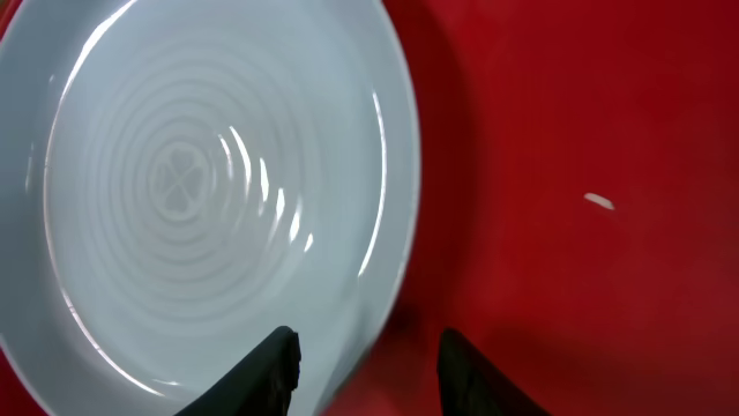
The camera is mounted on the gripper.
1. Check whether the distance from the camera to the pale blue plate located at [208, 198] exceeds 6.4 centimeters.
Yes.
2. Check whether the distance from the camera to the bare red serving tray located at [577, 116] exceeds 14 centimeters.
No.
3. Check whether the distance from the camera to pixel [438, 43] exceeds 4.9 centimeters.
Yes.
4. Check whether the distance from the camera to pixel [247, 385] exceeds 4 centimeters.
Yes.
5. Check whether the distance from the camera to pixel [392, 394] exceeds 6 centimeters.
Yes.
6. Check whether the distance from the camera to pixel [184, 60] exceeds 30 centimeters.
No.
